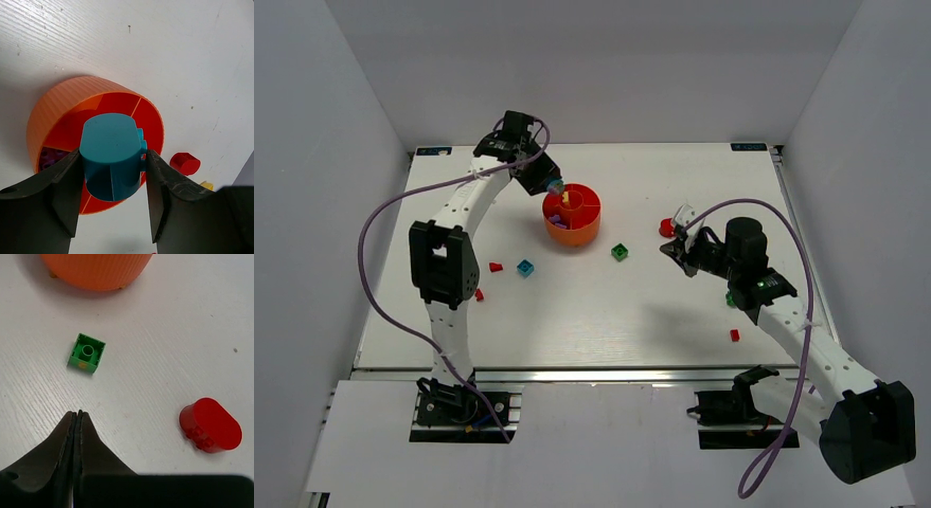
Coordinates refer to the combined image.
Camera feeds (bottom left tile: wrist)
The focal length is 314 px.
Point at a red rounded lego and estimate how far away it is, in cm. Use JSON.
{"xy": [210, 425], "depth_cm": 33.2}
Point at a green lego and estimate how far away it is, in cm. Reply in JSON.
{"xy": [88, 354], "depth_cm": 35.4}
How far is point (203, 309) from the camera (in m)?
0.422
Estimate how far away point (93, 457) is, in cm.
9.1
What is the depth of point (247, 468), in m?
0.359
